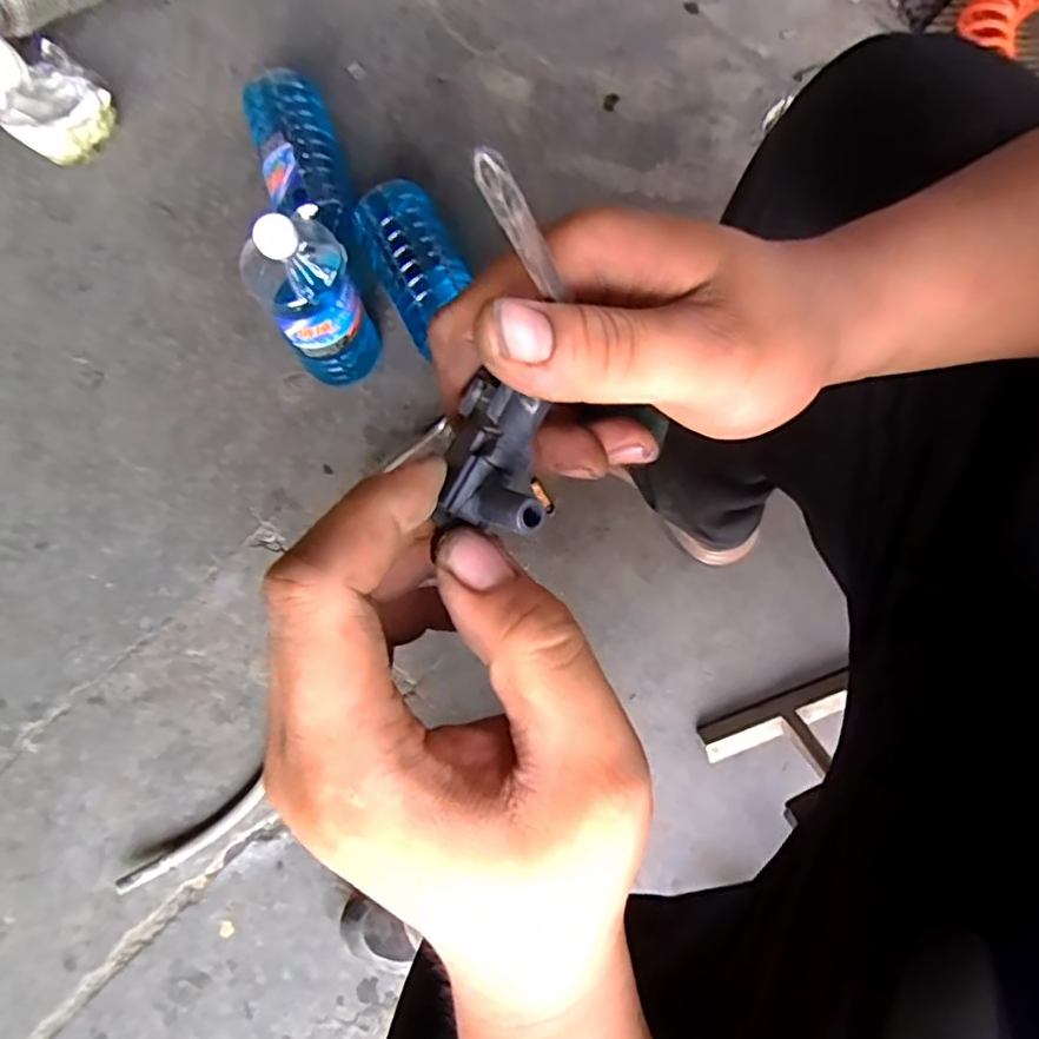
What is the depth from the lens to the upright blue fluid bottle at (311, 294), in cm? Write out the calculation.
Edge pixels: (258, 216), (366, 377)
Real span parallel to the image plane ≈ 20.9 cm
Span in the image = √((366 − 258)² + (377 − 216)²) = 194 px
Focal length ≈ 700 px
Depth = focal length × real span / span in the image = 700 × 20.9 / 194 = 75.4 cm
